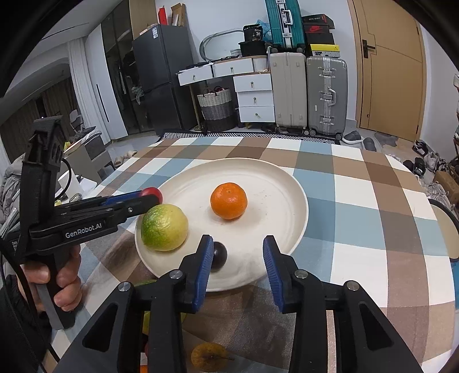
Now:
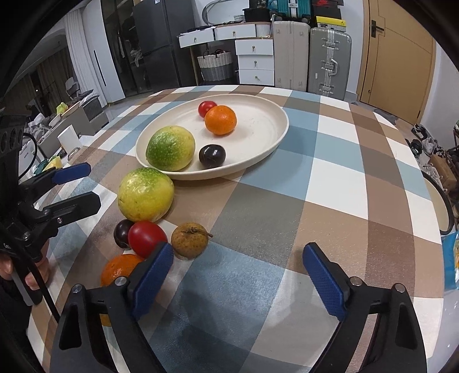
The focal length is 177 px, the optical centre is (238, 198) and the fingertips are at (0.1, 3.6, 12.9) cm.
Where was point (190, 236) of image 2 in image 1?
[212, 362]
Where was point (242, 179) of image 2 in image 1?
[259, 282]
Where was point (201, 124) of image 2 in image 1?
[206, 200]
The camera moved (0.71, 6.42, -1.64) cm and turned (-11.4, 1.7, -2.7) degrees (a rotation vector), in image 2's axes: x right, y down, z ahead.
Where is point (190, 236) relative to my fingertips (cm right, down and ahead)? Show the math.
In image 1: (212, 362)
Lens distortion: too large to triangulate
Depth ≈ 11.3 cm
Right of the camera ≈ -3.2 cm
Down from the camera ≈ 2.5 cm
From the fingertips = (right, down, depth) − fingertips = (-3.2, 2.5, 11.3) − (0.1, 3.6, 12.9) = (-3.3, -1.1, -1.6) cm
Is that point where the fingertips would close? maybe
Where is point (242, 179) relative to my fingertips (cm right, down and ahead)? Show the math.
In image 1: (259, 282)
Lens distortion: too large to triangulate
Depth ≈ 17.2 cm
Right of the camera = (x − centre x) × depth / focal length = (242 − 238) × 17.2 / 177 = 0.4 cm
Down from the camera = (y − centre y) × depth / focal length = (179 − 198) × 17.2 / 177 = -1.8 cm
From the fingertips = (right, down, depth) − fingertips = (0.4, -1.8, 17.2) − (0.1, 3.6, 12.9) = (0.3, -5.4, 4.3) cm
Is that point where the fingertips would close? no
